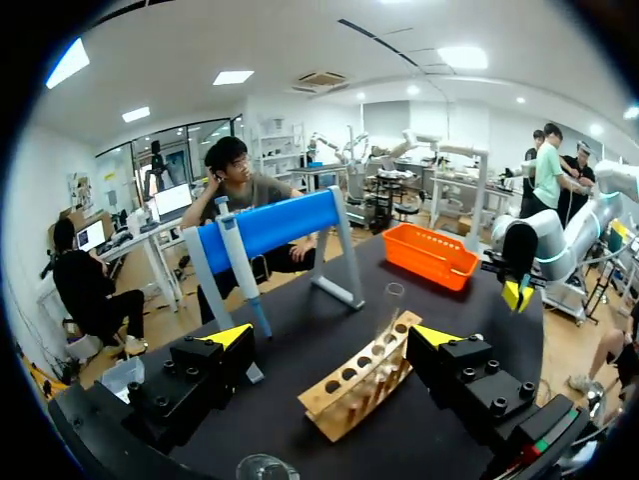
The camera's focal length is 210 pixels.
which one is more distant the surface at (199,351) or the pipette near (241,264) the pipette near (241,264)
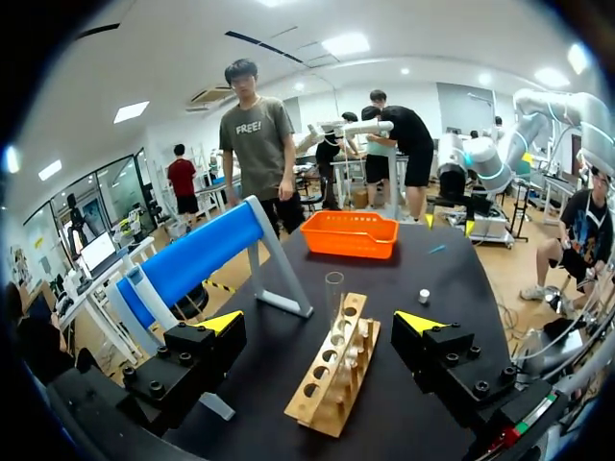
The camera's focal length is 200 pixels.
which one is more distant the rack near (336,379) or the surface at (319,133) the surface at (319,133)
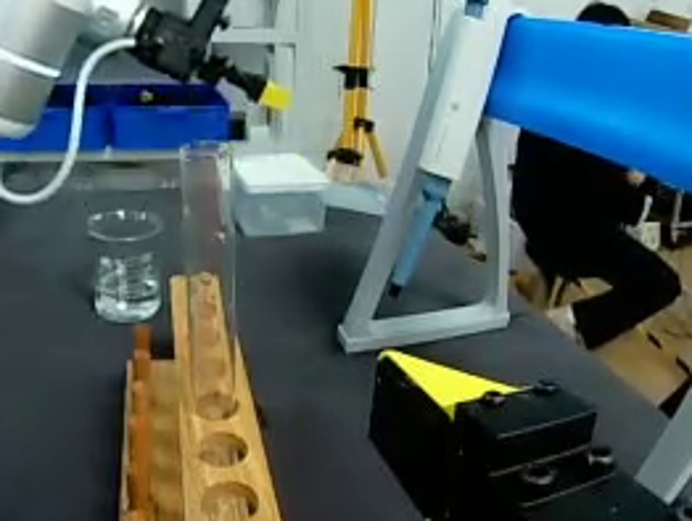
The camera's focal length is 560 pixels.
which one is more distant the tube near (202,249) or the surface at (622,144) the surface at (622,144)
